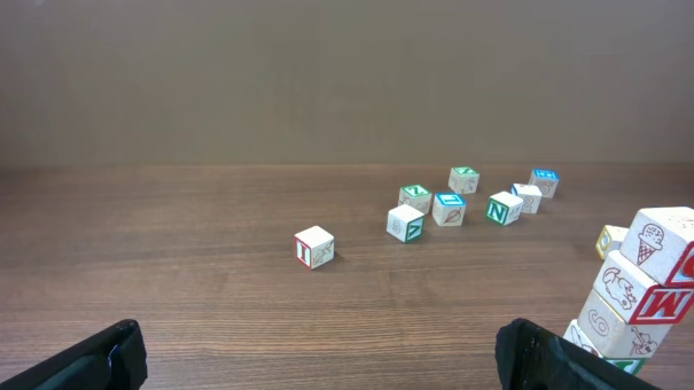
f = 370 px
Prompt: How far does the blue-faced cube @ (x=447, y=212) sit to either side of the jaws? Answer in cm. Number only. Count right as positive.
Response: +14.5

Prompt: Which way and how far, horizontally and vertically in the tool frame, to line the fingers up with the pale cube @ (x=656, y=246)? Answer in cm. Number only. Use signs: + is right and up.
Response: (+17.7, -3.4)

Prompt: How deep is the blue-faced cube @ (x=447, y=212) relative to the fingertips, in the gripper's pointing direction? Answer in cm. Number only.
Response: 33.5

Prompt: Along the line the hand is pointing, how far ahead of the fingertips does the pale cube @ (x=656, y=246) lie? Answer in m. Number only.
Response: 0.099

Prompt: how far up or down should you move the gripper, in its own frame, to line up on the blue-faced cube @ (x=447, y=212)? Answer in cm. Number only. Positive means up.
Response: -13.3

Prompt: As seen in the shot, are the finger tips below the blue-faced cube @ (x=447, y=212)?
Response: yes

